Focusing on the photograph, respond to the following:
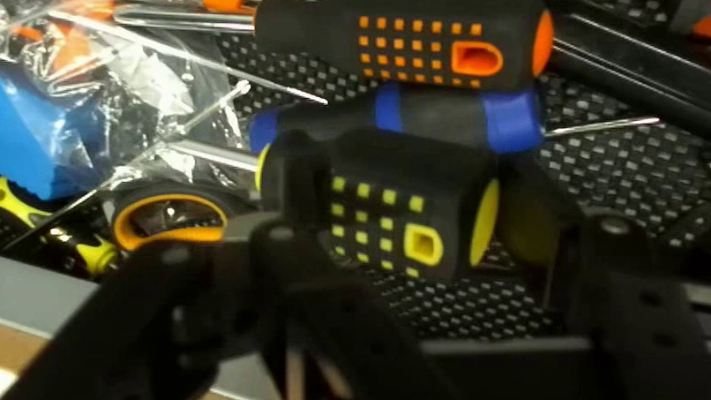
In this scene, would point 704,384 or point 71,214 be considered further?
point 71,214

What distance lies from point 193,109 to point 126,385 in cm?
22.8

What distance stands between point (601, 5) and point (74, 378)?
0.212 meters

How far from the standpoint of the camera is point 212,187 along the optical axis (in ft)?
1.018

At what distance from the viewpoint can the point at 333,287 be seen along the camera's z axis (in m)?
0.100

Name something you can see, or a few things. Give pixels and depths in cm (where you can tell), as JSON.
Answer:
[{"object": "tools", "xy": [407, 37], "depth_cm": 22.8}, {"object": "black screwdriver", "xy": [392, 200]}]

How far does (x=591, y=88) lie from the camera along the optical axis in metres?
0.242

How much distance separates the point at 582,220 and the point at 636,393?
5.4 centimetres

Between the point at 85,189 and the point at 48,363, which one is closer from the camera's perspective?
the point at 48,363

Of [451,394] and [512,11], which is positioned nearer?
[451,394]

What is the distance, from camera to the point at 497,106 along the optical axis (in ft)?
0.783

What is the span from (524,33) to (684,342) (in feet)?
0.488

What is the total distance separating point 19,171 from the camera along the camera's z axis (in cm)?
30.8

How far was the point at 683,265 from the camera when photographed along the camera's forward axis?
0.400ft

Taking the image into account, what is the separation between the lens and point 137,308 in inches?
3.93

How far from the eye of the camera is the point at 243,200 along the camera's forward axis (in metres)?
0.310

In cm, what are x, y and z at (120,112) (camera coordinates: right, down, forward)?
(-11.4, -4.2, 30.7)

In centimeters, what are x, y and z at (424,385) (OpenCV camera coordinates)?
(0.8, 2.2, 7.9)
